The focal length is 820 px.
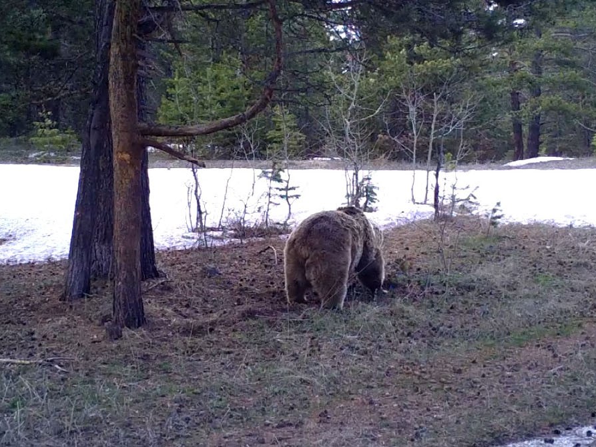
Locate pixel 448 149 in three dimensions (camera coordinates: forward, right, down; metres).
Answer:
(35.08, 6.42, -3.17)

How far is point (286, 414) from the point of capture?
6.58m

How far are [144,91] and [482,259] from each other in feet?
19.6

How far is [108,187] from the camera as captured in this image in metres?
9.94

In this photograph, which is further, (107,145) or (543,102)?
(543,102)

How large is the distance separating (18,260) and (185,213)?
430 cm

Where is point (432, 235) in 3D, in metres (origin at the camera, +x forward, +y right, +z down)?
(15.13, 2.48, 0.23)

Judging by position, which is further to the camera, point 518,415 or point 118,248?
point 118,248

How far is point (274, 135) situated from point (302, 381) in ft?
43.1

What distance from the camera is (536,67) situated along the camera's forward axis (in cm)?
3964

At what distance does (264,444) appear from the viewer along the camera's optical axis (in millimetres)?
5901

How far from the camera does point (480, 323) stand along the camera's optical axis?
9.41m

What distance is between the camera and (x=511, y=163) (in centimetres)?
3243

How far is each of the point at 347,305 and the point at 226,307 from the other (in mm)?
1503

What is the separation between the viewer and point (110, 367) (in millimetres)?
7550

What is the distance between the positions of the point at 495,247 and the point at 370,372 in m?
6.95

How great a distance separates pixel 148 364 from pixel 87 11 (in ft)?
16.9

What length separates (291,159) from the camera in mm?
23838

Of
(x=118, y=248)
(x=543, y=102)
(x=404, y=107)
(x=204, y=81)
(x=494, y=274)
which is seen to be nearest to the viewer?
(x=118, y=248)

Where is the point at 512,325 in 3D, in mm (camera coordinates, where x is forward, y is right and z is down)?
(9323, 2423, 1149)

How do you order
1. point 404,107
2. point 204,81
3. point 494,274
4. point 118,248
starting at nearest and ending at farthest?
point 118,248 < point 494,274 < point 204,81 < point 404,107

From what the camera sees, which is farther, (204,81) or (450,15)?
(204,81)

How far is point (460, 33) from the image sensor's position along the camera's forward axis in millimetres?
9128
